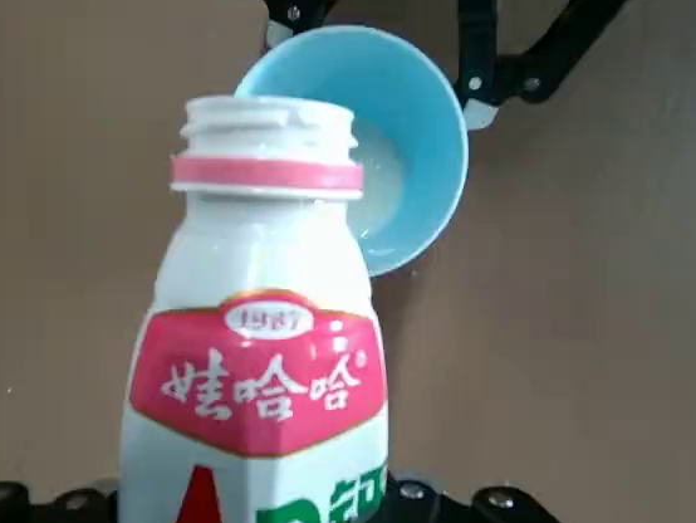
length (the red-pink label):
5.0 cm
the white bottle camera range:
8.5 cm
object width the red-pink label:
2.9 cm
